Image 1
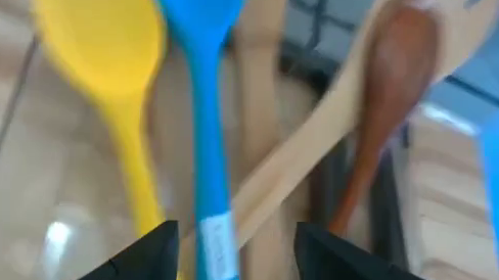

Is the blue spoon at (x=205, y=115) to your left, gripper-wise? Yep
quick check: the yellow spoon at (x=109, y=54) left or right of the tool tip Left
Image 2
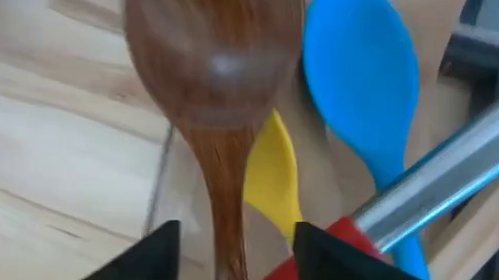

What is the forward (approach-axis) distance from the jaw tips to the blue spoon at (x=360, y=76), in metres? Around 0.032 m
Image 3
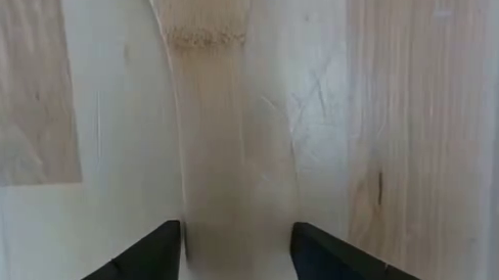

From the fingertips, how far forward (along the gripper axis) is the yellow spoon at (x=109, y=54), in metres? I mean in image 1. Around 0.034 m
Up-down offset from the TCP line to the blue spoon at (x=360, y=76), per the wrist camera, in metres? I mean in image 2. 0.048 m up
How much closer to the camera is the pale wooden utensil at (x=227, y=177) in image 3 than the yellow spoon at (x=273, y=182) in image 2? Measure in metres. 0.029 m
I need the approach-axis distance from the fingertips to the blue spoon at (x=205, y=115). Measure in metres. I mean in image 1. Around 0.040 m
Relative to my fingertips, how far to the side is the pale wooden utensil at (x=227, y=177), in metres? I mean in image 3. 0.004 m to the left
